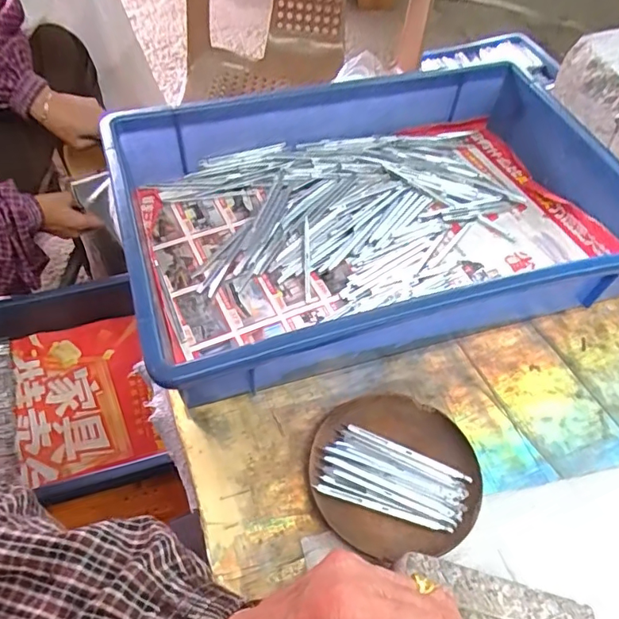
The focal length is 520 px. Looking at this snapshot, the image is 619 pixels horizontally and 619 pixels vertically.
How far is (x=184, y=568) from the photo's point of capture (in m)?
0.243

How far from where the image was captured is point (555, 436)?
1.262 feet

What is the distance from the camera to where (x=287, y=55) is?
0.907 metres

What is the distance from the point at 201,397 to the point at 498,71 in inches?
17.79

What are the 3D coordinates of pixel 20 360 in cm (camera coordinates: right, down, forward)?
(-40.6, 7.3, 70.3)

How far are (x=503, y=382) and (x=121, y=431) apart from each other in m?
0.471

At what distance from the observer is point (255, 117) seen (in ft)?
1.662

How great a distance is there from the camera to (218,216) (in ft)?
1.649

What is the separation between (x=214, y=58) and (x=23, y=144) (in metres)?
0.328

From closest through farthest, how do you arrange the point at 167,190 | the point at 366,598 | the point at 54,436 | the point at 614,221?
the point at 366,598, the point at 614,221, the point at 167,190, the point at 54,436

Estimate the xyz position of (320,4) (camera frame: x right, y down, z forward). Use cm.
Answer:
(1.5, -48.3, 86.8)

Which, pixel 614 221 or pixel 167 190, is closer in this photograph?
pixel 614 221

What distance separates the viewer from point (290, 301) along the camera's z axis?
1.468 feet

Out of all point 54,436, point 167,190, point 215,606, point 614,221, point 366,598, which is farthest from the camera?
point 54,436

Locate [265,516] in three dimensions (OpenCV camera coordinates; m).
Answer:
(-0.030, 0.141, 0.339)

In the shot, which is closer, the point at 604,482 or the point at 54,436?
the point at 604,482

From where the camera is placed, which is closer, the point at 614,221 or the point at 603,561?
the point at 603,561

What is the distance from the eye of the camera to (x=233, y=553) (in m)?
0.322

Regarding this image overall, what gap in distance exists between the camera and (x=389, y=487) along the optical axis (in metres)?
0.342

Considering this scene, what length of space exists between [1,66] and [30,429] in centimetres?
48.8

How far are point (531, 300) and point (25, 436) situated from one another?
0.603m

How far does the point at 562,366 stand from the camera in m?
0.425

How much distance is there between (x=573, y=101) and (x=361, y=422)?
0.461m
